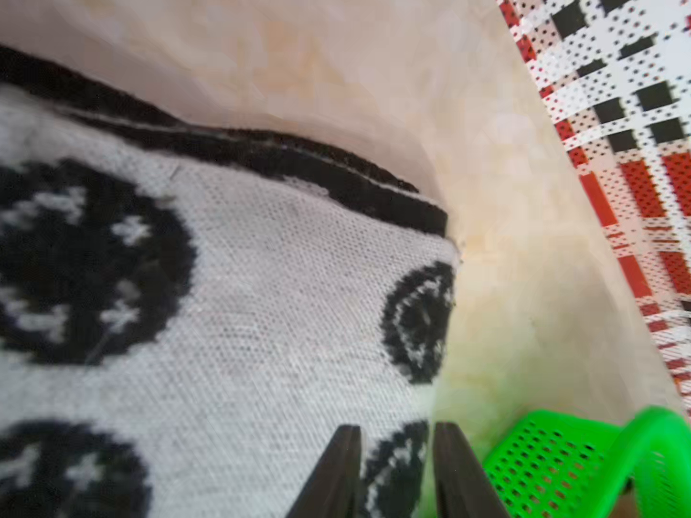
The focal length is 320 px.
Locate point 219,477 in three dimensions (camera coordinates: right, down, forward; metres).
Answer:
(-0.048, 0.081, 0.136)

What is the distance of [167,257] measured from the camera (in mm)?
126

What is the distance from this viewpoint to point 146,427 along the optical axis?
12.7 cm

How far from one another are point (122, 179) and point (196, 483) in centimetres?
10.7

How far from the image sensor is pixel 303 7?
0.19m

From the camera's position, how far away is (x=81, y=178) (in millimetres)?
113

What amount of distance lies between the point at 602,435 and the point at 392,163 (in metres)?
0.23

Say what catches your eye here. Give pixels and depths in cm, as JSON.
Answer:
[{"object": "black-and-white knitted scarf", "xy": [253, 298], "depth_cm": 13.8}]

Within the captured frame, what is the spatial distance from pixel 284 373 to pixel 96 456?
6.3 centimetres

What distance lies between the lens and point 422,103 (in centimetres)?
21.8

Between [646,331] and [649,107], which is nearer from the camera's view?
[649,107]

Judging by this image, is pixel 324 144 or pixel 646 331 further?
pixel 646 331

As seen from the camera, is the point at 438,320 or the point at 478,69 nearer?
the point at 438,320

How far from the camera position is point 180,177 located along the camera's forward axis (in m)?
0.12

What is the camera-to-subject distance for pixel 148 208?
0.12 m

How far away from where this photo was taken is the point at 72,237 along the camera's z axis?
0.374ft

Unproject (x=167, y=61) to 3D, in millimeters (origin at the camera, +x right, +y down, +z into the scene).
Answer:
(-82, -88, 166)

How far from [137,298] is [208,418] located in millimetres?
50
